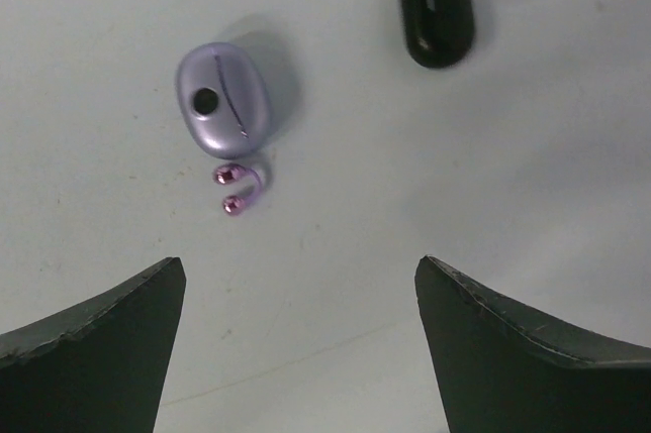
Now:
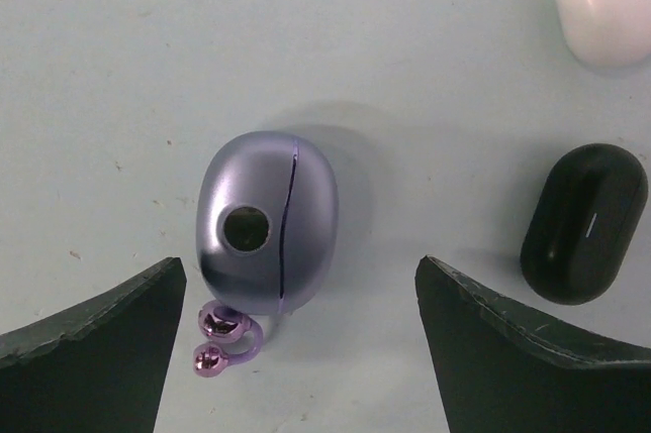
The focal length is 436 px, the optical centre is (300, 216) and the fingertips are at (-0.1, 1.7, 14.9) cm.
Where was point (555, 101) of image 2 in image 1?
out of view
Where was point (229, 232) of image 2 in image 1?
[198, 106]
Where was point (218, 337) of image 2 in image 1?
[229, 184]
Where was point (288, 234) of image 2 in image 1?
[232, 95]
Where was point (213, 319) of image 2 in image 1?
[220, 173]
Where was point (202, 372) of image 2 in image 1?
[232, 213]
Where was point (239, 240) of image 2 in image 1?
[205, 108]
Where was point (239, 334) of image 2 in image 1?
[239, 179]
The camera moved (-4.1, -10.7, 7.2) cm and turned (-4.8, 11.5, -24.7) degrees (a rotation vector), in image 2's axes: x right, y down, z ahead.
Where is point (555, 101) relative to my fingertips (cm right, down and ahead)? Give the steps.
Same point in image 1: out of view, so can't triangulate
Depth ~ 18.0 cm
Right of the camera = (x - centre x) * depth / focal length = (555 - 300) * 18.0 / 436 = 10.5 cm
Down from the camera = (y - centre y) * depth / focal length = (101 - 216) * 18.0 / 436 = -4.7 cm
From the fingertips = (right, down, depth) - fingertips = (10.5, -4.7, 18.0) - (-0.1, 1.7, 14.9) = (10.6, -6.4, 3.1) cm
Would the fingertips close on that exact spot? no
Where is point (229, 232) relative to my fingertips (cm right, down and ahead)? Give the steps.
Same point in image 1: (198, 106)
Lens distortion: small
Corrected for the turn = (198, 106) rotated by (4.8, -11.5, 24.7) degrees = (169, 4)
Parallax in y = 4 - 232 = -228 px
Pixels from centre = 4 - 216 = -212 px
Depth = (focal length * move down - pixels from centre * move ahead) / parallax = (436 * (-10.7) - (-212) * 7.2) / (-228) = (-4665.2 - (-1526.4)) / (-228) = -3138.8 / (-228) = 13.8 cm
Right of the camera = (x - centre x) * depth / focal length = (229 - 300) * 13.8 / 436 = -2.2 cm
Down from the camera = (y - centre y) * depth / focal length = (232 - 216) * 13.8 / 436 = 0.5 cm
From the fingertips = (right, down, depth) - fingertips = (-2.2, 0.5, 13.8) - (-0.1, 1.7, 14.9) = (-2.1, -1.2, -1.1) cm
Would the fingertips close on that exact spot? maybe
